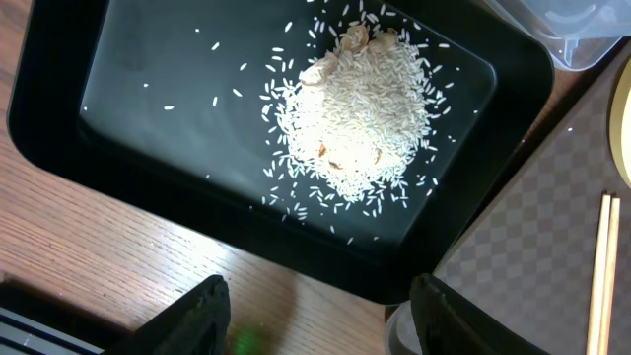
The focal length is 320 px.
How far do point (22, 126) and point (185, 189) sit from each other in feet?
0.313

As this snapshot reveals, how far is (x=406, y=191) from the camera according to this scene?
23.9 centimetres

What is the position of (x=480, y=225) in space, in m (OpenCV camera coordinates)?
(0.127, 0.037, 0.249)

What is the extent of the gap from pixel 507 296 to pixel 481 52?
200mm

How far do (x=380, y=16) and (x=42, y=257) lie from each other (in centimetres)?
30.5

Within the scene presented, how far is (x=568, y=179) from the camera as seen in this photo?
241mm

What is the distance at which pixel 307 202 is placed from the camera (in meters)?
0.238

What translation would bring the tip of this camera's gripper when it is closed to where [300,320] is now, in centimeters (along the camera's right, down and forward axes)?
(-1.4, 8.9, 17.8)

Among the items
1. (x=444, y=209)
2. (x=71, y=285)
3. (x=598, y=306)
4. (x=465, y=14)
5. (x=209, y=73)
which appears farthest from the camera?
(x=598, y=306)

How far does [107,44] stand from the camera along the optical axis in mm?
201

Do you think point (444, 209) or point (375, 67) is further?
point (444, 209)

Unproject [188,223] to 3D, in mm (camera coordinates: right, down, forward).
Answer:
(-81, 28, 200)

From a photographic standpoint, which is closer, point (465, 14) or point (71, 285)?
point (465, 14)

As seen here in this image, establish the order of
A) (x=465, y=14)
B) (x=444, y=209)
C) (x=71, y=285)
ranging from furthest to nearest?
(x=71, y=285) → (x=444, y=209) → (x=465, y=14)

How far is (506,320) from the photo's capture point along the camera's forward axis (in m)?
0.278

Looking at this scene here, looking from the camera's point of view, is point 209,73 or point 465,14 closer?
point 465,14

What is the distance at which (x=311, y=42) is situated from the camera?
205mm

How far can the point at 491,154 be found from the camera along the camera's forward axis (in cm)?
20.8

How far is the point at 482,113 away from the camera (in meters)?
0.223

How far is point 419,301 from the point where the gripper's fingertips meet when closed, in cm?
3.1

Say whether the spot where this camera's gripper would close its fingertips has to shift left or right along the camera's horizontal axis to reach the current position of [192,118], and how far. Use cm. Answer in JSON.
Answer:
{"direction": "left", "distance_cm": 8.4}

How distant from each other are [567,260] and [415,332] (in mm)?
139

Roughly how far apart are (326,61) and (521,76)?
12.1cm

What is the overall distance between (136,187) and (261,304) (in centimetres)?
13.5

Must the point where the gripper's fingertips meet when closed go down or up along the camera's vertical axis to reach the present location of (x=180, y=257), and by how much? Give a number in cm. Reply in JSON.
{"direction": "down", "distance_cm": 2.9}

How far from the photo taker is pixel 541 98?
18.5cm

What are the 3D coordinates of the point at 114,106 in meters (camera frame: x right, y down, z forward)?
(-0.136, -0.048, 0.212)
